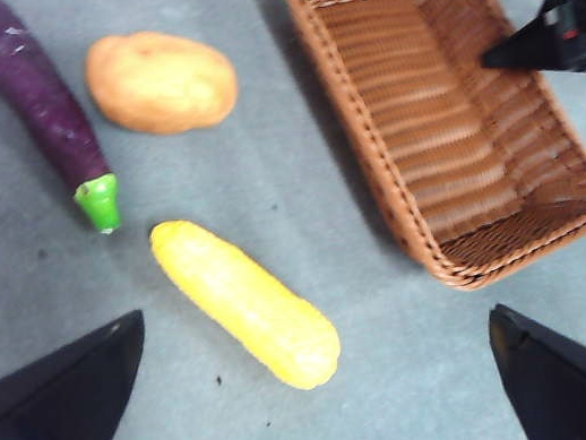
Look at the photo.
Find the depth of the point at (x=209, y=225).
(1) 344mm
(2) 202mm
1
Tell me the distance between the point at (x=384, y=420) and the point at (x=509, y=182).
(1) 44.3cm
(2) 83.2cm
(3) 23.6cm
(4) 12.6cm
3
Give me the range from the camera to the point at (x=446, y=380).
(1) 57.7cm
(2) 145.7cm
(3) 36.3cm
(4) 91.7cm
3
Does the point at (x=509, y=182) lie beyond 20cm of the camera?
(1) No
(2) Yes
2
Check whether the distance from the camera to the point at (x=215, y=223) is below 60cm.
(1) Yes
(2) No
1
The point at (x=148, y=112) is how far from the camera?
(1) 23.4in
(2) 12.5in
2
